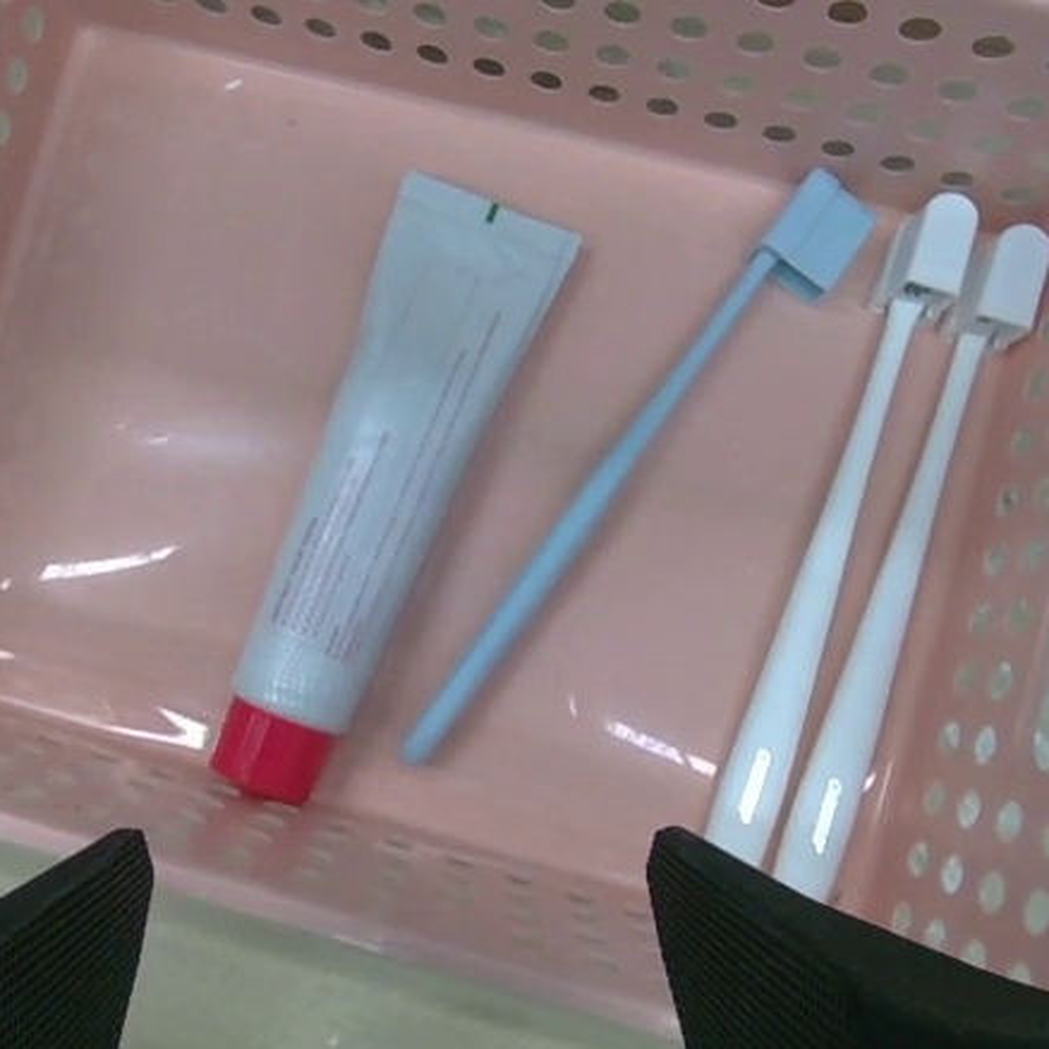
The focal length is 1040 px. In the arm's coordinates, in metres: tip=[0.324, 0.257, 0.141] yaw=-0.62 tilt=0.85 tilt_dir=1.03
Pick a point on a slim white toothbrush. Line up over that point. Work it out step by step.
Slim white toothbrush: pixel (1007, 274)
Where the gripper would land: (443, 778)
Error right in the picture ≈ 0.140 m
Error up in the picture ≈ 0.124 m
Picture right, in the arm's axes = (cos(yaw), sin(yaw)) = (cos(-0.62), sin(-0.62)) = (0.814, -0.581)
Picture up, in the arm's axes = (-sin(yaw), cos(yaw)) = (0.581, 0.814)
Move = error right · picture right + error up · picture up = 0.140 · (0.814, -0.581) + 0.124 · (0.581, 0.814) = (0.186, 0.020) m
New position = tip + move = (0.324, 0.257) + (0.186, 0.020) = (0.510, 0.277) m
Distance to move = √(0.186² + 0.020²) = 0.187 m
Lined up to begin with (within 0.02 m)? 0.187 ≥ 0.02, so no
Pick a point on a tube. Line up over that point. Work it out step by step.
Tube: pixel (470, 262)
Where the gripper would land: (443, 778)
Error right in the picture ≈ 0.009 m
Error up in the picture ≈ 0.132 m
Picture right, in the arm's axes = (cos(yaw), sin(yaw)) = (cos(-0.62), sin(-0.62)) = (0.814, -0.581)
Picture up, in the arm's axes = (-sin(yaw), cos(yaw)) = (0.581, 0.814)
Move = error right · picture right + error up · picture up = 0.009 · (0.814, -0.581) + 0.132 · (0.581, 0.814) = (0.084, 0.102) m
New position = tip + move = (0.324, 0.257) + (0.084, 0.102) = (0.408, 0.359) m
Distance to move = √(0.084² + 0.102²) = 0.132 m
Lined up to begin with (within 0.02 m)? 0.132 ≥ 0.02, so no
